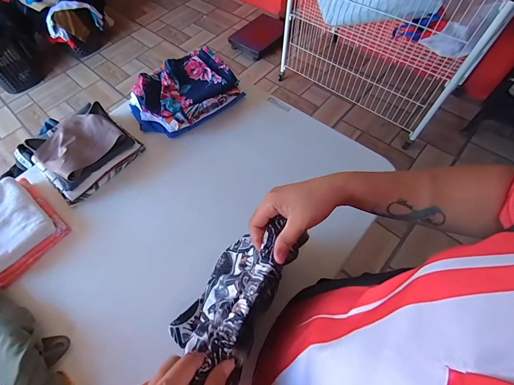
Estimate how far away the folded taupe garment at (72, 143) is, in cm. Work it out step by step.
Endpoints: (49, 171), (104, 117)
Actual size ≈ 18.7 cm
Size in pixels = √((104 - 49)² + (171 - 117)²) = 77 px
Focal length ≈ 290 px
Distance = focal length · actual size / size in pixels = 290 · 18.7 / 77 = 70.4 cm
